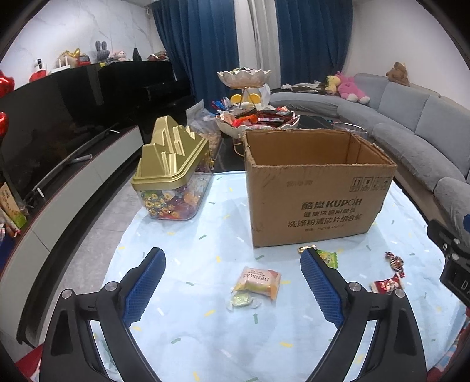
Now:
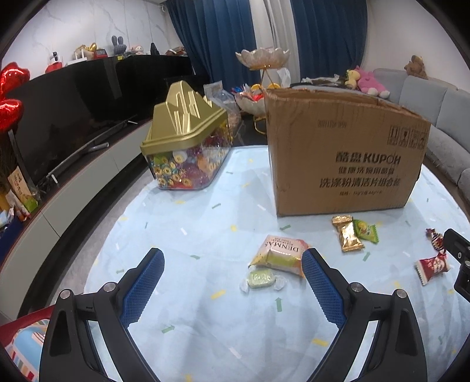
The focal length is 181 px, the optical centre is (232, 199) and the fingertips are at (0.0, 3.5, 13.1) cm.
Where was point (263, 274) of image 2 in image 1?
[243, 297]
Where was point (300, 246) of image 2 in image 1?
[270, 276]
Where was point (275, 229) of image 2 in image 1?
[252, 259]
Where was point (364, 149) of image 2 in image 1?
[327, 198]
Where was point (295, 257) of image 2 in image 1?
[266, 285]
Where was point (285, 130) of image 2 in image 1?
[259, 190]
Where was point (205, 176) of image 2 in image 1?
[191, 208]
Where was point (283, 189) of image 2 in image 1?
[258, 230]
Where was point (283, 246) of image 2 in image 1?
[257, 277]
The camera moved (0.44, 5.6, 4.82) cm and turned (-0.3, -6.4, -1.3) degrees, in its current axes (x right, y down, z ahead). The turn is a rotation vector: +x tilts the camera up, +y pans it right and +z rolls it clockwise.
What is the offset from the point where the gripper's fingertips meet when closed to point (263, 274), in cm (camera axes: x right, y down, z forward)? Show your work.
Same point in image 1: (243, 297)
Lens distortion: too large to triangulate
Depth ≈ 16.8 cm
Right of the camera ≈ 3.0 cm
Down from the camera ≈ 7.5 cm
From the fingertips = (right, down, depth) - fingertips = (3.0, 7.5, 16.8) - (0.0, 3.5, 13.1) = (3.0, 4.0, 3.7) cm
Would the fingertips close on that exact spot? no
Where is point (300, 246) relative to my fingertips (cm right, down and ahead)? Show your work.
Same point in image 1: (270, 276)
Lens distortion: too large to triangulate
Depth ≈ 16.8 cm
Right of the camera ≈ 6.8 cm
Down from the camera ≈ 4.7 cm
From the fingertips = (right, down, depth) - fingertips = (6.8, 4.7, 16.8) - (0.0, 3.5, 13.1) = (6.8, 1.2, 3.7) cm
Would the fingertips close on that exact spot? no
